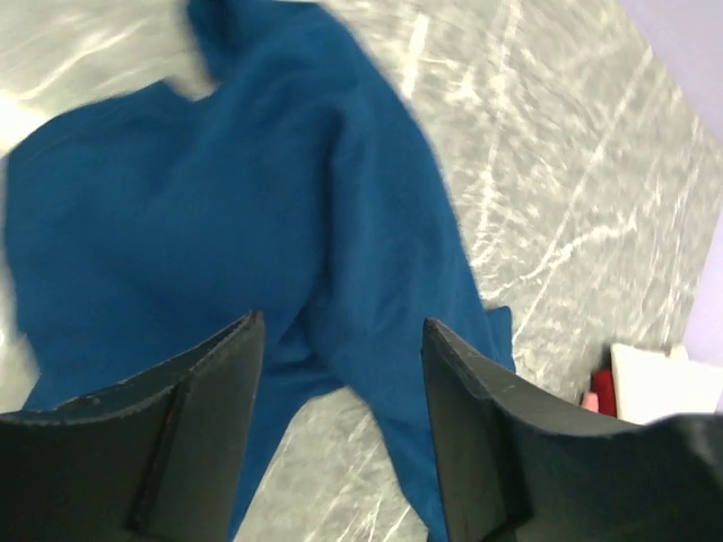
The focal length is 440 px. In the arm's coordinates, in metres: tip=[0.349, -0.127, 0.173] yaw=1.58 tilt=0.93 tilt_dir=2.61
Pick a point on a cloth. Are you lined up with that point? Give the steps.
Cloth: at (285, 194)
Going straight down, the gripper lands at: (227, 282)
Offset right in the image ≈ 0.031 m
Offset up in the image ≈ 0.050 m
Image right, in the arm's axes = (cos(yaw), sin(yaw)) = (cos(1.58), sin(1.58)) = (-0.009, 1.000)
Image up, in the arm's axes = (-sin(yaw), cos(yaw)) = (-1.000, -0.009)
Move = offset right × image right + offset up × image up = 0.031 × (-0.009, 1.000) + 0.050 × (-1.000, -0.009) = (-0.050, 0.031) m
Goal = tip + move = (0.349, -0.127) + (-0.050, 0.031) = (0.299, -0.096) m
Distance to move = √((-0.050)² + 0.031²) = 0.059 m
Lined up (within 0.02 m)? 0.059 ≥ 0.02, so no
